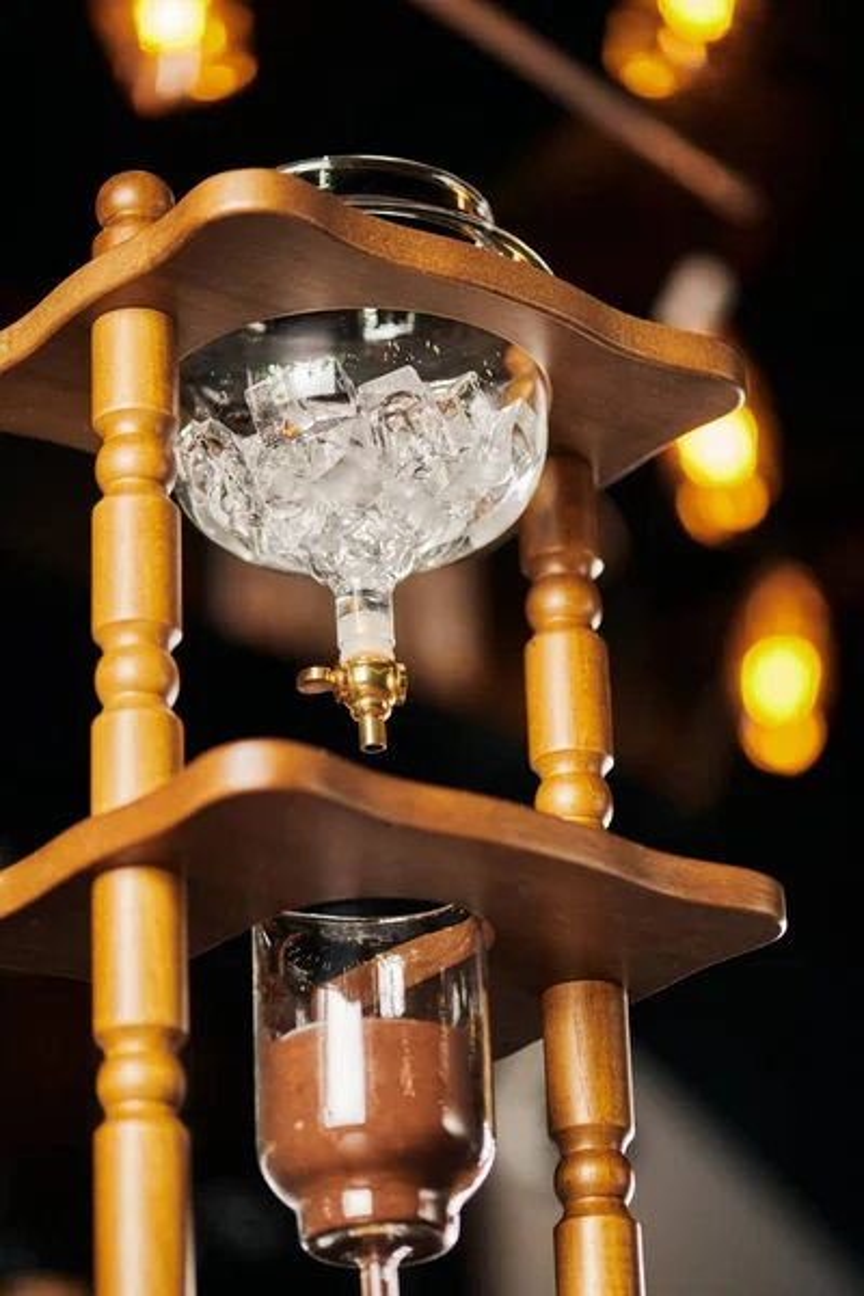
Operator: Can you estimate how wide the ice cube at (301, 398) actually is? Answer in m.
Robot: My estimate is 0.034 m.
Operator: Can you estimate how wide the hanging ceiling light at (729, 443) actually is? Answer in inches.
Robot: I'd say 3.6 in.
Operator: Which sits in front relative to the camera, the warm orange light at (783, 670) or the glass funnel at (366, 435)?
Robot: Going with the glass funnel.
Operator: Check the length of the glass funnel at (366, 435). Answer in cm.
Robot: Around 27.4 cm long.
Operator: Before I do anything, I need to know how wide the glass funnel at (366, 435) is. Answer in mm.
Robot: 184 mm wide.
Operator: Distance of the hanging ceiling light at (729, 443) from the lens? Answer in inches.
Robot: 104.1 in, roughly.
